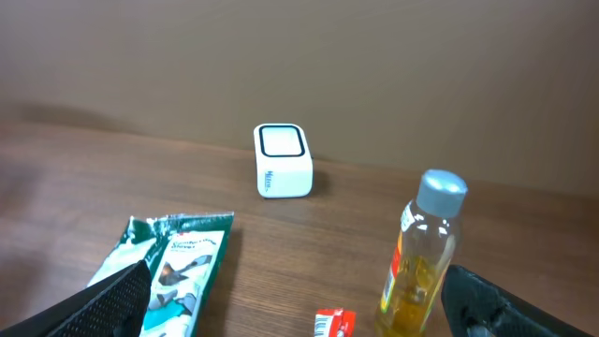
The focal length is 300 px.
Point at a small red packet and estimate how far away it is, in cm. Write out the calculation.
Pixel: (335, 319)
Edge pixels: (315, 322), (354, 322)
Span in the image = 354 − 315 = 39 px
Real span ≈ 3.2 cm
Depth = focal length × real span / span in the image = 300 × 3.2 / 39 = 24.6 cm
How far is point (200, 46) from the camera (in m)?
0.590
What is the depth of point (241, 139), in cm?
66.1
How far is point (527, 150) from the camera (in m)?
0.547
